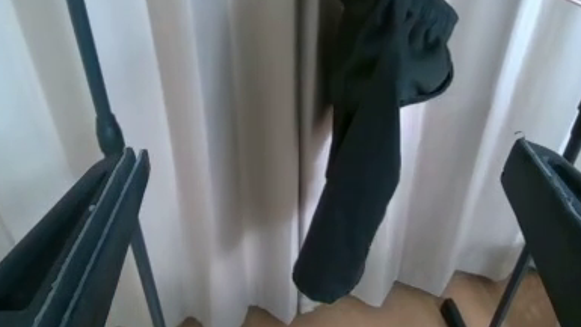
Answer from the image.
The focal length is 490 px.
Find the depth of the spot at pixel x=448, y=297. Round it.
about 147 centimeters

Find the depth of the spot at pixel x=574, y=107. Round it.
about 111 centimeters

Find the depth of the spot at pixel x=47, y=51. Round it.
about 89 centimeters

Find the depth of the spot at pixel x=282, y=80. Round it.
about 96 centimeters

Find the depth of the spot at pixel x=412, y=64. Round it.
about 57 centimeters

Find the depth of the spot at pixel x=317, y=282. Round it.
about 68 centimeters

